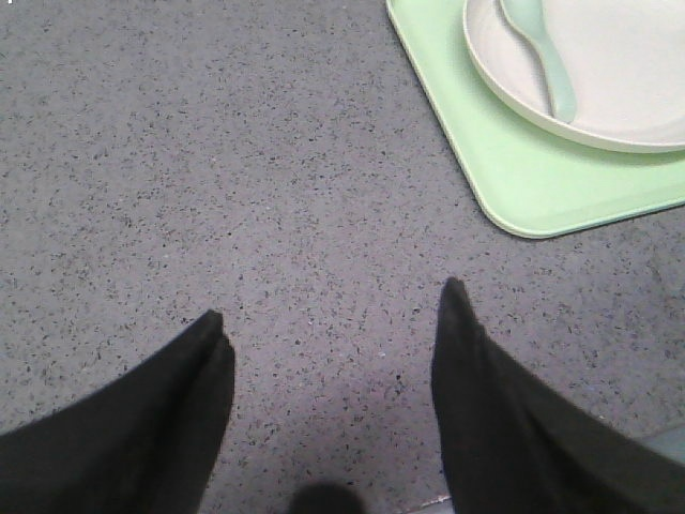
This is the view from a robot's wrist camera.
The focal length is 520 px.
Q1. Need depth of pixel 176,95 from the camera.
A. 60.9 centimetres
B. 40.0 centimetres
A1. B. 40.0 centimetres

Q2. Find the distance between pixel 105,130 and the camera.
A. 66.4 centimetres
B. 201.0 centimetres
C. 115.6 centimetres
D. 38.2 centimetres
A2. D. 38.2 centimetres

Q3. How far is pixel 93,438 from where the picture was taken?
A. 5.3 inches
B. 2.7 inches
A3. B. 2.7 inches

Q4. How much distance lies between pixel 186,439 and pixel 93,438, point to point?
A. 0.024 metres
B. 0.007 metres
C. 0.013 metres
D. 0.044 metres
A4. A. 0.024 metres

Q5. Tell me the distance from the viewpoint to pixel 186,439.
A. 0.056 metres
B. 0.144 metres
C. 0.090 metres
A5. C. 0.090 metres

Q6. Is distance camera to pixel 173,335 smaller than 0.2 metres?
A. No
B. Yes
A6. A. No

